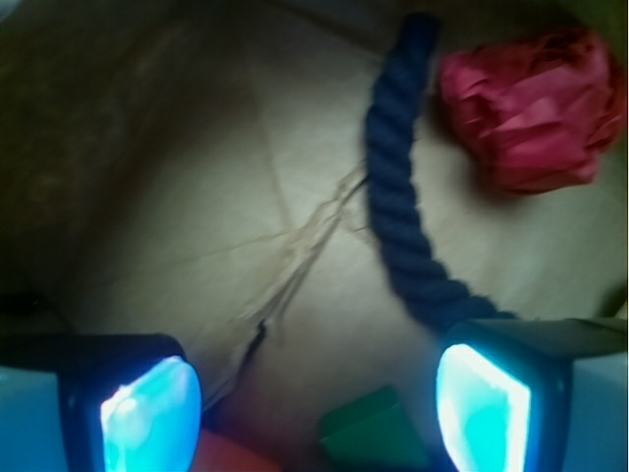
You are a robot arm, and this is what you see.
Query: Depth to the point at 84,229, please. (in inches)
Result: Looks like 5.0 in.
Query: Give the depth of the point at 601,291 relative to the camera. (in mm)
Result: 112 mm or so.
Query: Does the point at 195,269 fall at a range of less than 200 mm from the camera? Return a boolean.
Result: True
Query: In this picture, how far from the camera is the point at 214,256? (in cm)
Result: I'd estimate 12.3 cm.
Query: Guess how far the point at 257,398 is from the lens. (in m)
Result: About 0.120 m.
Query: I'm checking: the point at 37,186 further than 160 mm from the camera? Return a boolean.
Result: False
